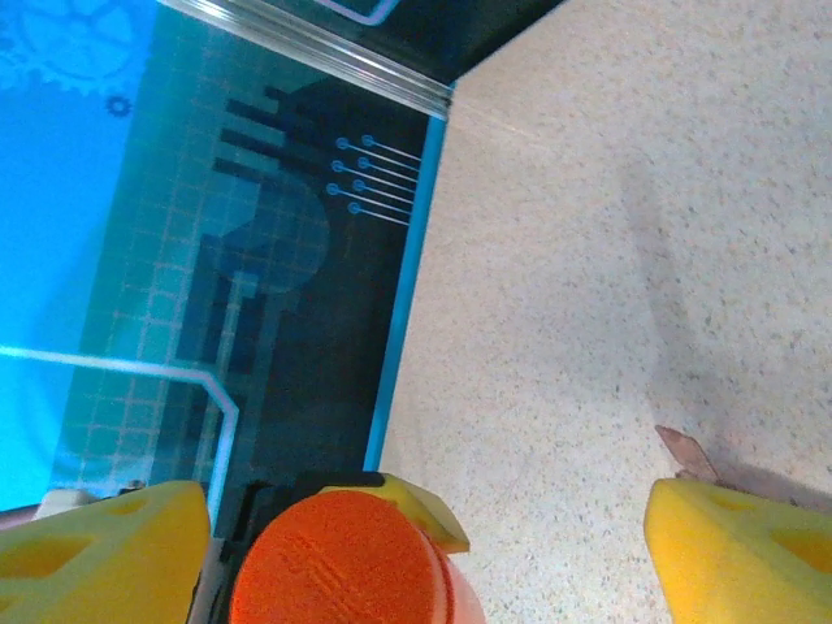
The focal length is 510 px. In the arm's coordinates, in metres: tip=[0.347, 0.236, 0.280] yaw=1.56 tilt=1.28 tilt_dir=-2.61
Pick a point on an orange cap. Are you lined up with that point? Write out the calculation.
Orange cap: at (339, 559)
Going straight down, the gripper lands: right of the image
Gap right in the image ≈ -0.038 m
Gap up in the image ≈ -0.006 m
Image right, in the arm's axes = (cos(yaw), sin(yaw)) = (cos(1.56), sin(1.56)) = (0.011, 1.000)
Image up, in the arm's axes = (-sin(yaw), cos(yaw)) = (-1.000, 0.011)
Move = gap right × image right + gap up × image up = -0.038 × (0.011, 1.000) + (-0.006) × (-1.000, 0.011) = (0.006, -0.038) m
Goal = tip + move = (0.347, 0.236) + (0.006, -0.038) = (0.353, 0.198) m
Distance to move = √(0.006² + (-0.038)²) = 0.038 m
Lined up (within 0.02 m)? 0.038 ≥ 0.02, so no
